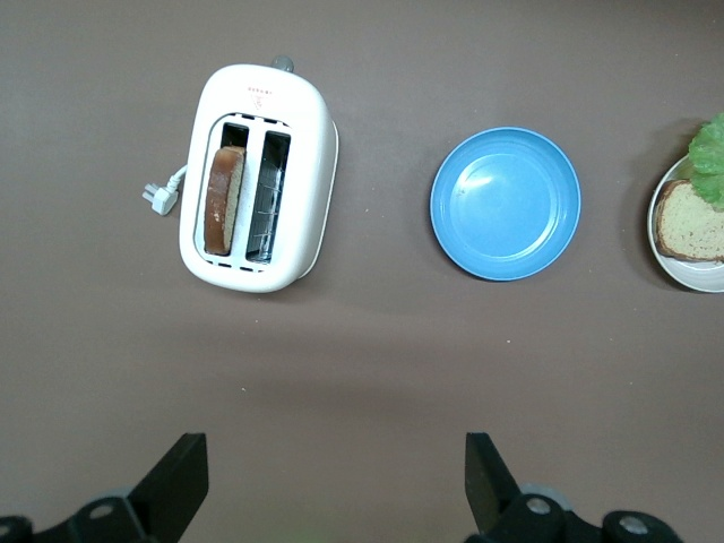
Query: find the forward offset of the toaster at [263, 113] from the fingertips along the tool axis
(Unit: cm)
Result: 27.5 centimeters
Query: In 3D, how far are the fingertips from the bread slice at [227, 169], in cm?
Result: 30.3 centimeters
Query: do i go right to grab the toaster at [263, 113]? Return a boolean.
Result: false
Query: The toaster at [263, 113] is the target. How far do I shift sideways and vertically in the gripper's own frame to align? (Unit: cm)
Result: left: 9.0 centimeters, up: 19.6 centimeters
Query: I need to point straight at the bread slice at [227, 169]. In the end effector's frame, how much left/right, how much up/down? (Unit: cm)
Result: left: 11.5 centimeters, up: 13.8 centimeters
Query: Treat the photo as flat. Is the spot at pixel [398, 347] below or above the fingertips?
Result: above
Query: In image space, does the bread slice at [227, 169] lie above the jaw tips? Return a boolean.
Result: true
